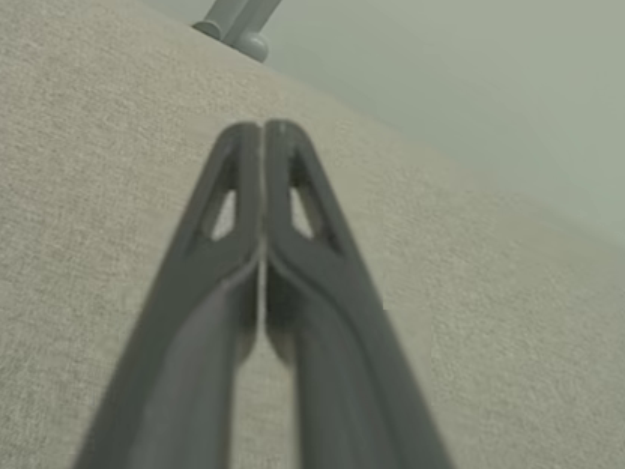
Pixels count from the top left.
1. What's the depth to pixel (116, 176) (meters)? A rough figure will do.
0.31
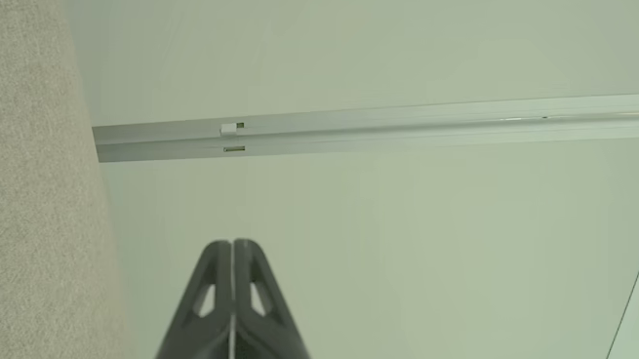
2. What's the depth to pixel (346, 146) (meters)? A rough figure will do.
0.74
